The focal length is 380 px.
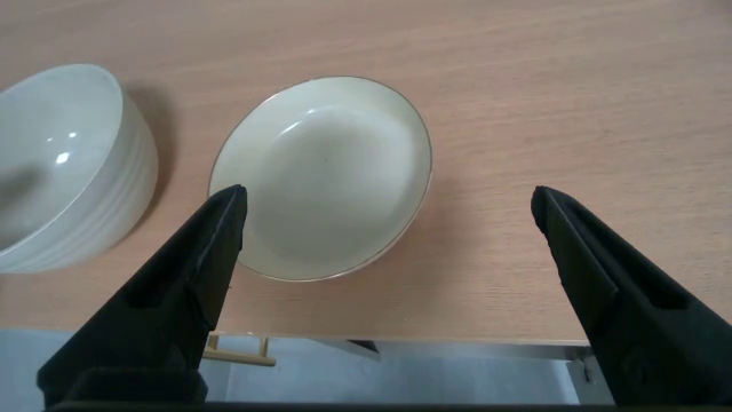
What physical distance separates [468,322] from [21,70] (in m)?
0.525

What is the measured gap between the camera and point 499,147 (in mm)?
230

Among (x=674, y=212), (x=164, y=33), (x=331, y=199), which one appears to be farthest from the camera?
(x=164, y=33)

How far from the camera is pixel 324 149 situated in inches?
10.32

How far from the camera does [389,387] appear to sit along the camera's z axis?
903 millimetres

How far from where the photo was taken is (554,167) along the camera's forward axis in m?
0.214

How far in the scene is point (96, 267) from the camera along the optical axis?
0.270 meters

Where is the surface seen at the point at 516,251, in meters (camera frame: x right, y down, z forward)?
(0.081, 0.024, 0.199)

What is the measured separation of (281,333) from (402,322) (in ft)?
0.232

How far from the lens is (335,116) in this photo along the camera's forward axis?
0.265 m

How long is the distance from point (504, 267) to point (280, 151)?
0.165m

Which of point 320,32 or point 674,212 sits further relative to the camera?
point 320,32

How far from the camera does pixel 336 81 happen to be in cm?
25.7

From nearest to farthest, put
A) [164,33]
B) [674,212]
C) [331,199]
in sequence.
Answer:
[674,212], [331,199], [164,33]

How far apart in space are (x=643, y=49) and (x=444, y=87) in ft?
0.402

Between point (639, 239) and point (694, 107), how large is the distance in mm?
87

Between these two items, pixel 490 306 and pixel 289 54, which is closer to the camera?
pixel 490 306

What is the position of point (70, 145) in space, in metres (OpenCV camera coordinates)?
(-0.239, -0.049, 0.303)

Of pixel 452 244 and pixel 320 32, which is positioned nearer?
pixel 452 244

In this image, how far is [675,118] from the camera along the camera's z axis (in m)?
0.205

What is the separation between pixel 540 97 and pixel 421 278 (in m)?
0.138

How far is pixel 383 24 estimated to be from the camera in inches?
11.86

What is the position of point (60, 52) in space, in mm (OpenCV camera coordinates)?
(-332, -168, 407)
